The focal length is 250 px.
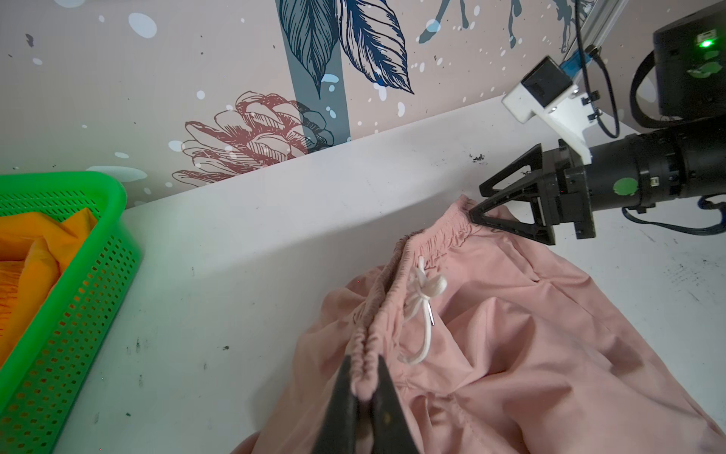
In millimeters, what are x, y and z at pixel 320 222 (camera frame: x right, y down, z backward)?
(-60, 2, -377)

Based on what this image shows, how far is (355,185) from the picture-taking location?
420mm

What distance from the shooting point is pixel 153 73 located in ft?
1.043

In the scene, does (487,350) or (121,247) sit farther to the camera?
(121,247)

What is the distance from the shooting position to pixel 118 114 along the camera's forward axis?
1.079 ft

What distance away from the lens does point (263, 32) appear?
0.339 meters

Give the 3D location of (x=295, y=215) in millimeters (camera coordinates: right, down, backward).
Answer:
(-99, -8, -384)

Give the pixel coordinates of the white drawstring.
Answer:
[424,291]

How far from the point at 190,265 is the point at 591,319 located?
18.22 inches

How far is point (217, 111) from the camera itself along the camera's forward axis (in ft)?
1.234

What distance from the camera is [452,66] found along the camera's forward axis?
19.59 inches

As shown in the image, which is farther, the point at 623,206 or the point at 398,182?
the point at 398,182

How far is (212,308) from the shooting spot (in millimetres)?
306

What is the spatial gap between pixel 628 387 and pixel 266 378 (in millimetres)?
323

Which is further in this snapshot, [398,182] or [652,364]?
[398,182]

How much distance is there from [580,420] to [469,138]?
418mm

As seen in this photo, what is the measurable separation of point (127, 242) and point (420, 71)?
51.5cm

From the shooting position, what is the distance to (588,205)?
0.220 metres
